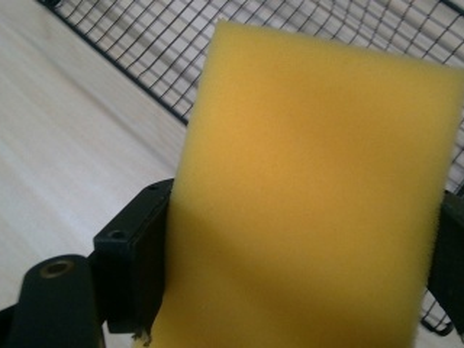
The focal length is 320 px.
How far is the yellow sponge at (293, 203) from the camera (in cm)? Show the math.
True span: about 6.6 cm
Endpoints: (176, 180), (434, 232)
Span in pixels = sqrt((434 - 176)^2 + (232 - 180)^2) = 263 px
Distance from the camera = focal length * true span / span in pixels = 320 * 6.6 / 263 = 8.0 cm
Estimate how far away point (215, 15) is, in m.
0.263
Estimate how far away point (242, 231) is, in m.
0.078
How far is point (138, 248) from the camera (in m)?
0.067
